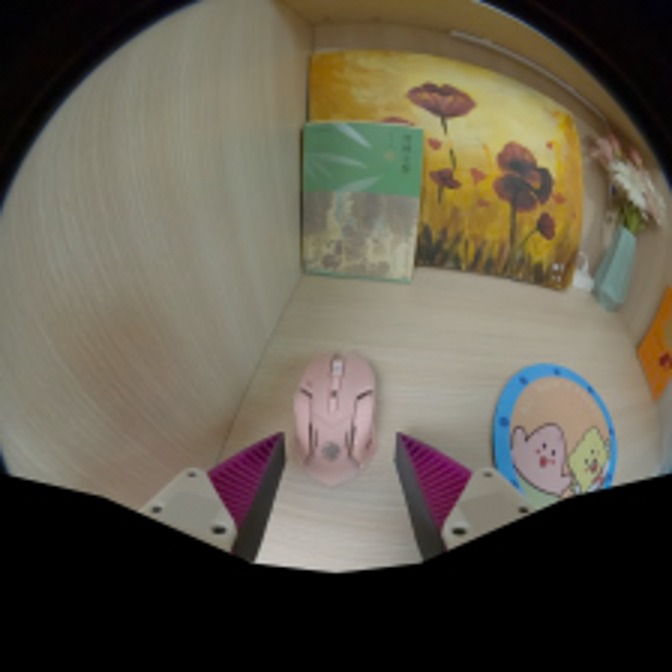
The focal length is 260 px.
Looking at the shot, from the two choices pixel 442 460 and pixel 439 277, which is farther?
pixel 439 277

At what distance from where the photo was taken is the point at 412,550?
13.5 centimetres

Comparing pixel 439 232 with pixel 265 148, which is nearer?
pixel 265 148

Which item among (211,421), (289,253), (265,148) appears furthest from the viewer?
(289,253)

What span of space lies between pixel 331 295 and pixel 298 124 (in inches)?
10.31

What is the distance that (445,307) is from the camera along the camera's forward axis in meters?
0.333

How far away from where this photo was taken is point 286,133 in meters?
0.252

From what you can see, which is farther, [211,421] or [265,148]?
[265,148]

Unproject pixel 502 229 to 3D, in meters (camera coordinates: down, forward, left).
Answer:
(-0.170, 0.334, -0.267)

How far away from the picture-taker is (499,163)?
276 mm

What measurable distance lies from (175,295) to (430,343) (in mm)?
257

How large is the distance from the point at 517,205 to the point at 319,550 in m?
0.500

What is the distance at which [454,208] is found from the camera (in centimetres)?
33.9

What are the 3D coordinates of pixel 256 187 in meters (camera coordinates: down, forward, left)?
(-0.146, 0.222, 0.079)

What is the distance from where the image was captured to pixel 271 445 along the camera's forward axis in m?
0.142

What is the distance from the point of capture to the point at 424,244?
14.99 inches

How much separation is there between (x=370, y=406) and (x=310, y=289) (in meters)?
0.225

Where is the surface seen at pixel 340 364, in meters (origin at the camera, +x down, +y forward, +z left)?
(0.026, 0.232, -0.003)

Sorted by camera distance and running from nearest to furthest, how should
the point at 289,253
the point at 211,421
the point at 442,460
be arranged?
the point at 442,460
the point at 211,421
the point at 289,253

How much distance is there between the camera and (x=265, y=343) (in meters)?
0.292

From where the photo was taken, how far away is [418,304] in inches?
13.36

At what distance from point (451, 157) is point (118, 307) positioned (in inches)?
16.87

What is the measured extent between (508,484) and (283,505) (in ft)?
0.523
